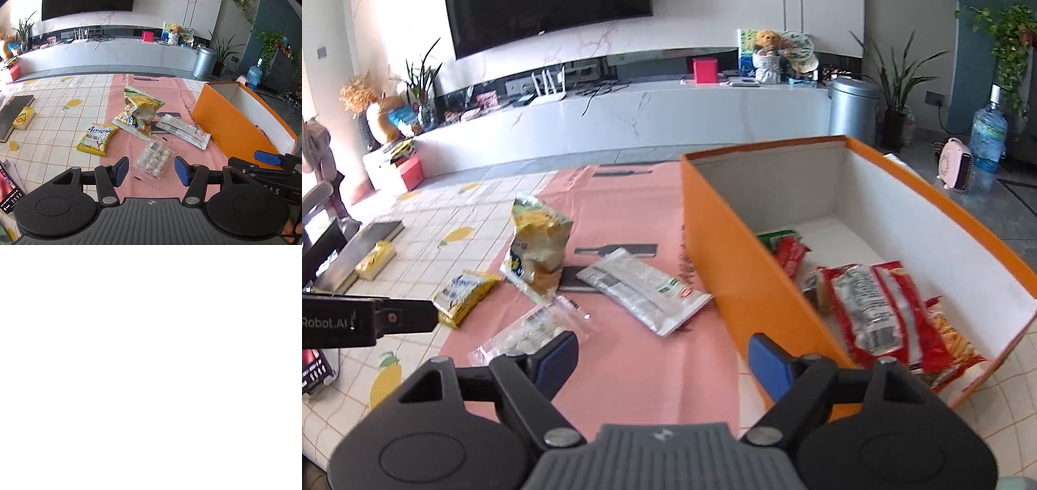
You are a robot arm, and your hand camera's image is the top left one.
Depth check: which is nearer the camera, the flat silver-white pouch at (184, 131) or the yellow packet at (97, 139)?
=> yellow packet
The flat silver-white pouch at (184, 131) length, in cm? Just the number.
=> 13.8
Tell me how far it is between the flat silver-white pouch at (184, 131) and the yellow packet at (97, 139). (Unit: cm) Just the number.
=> 20.6
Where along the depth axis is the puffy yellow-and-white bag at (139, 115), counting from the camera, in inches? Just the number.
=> 12.3
